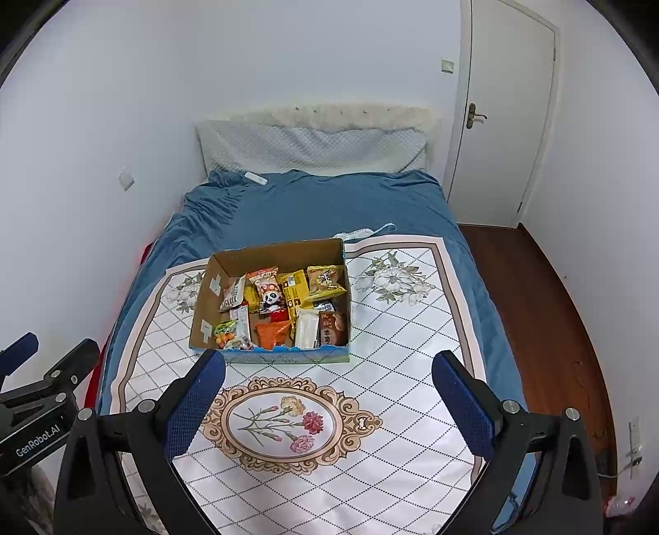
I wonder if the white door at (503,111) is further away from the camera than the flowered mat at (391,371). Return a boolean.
True
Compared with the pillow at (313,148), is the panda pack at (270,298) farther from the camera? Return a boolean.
False
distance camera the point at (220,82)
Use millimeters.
1081 millimeters
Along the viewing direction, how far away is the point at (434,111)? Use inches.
47.6 inches
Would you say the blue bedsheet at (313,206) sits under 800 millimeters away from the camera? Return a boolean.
False
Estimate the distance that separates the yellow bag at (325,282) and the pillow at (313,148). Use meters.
1.148 meters
